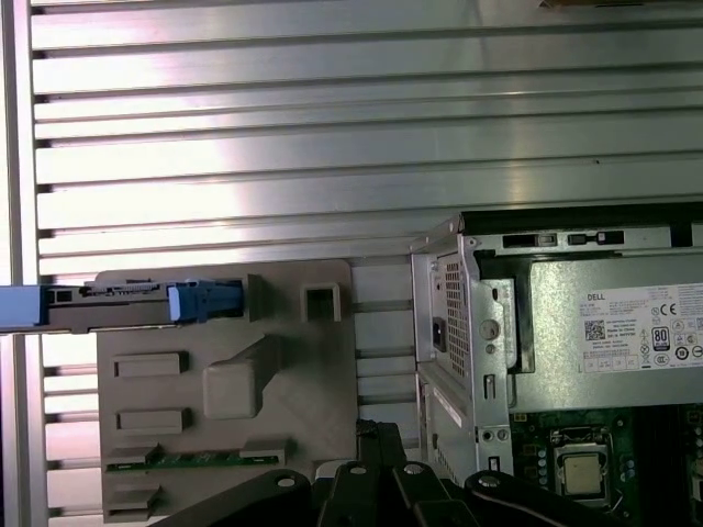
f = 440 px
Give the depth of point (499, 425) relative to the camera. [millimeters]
Estimated at 202 millimeters.
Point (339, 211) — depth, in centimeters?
I'd estimate 37.9 centimeters.
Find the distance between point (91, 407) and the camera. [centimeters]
It's roughly 37.0 centimeters from the lens.
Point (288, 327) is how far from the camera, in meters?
About 0.369 meters from the camera.
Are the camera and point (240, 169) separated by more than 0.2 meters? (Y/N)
Y
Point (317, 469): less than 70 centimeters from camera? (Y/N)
Y
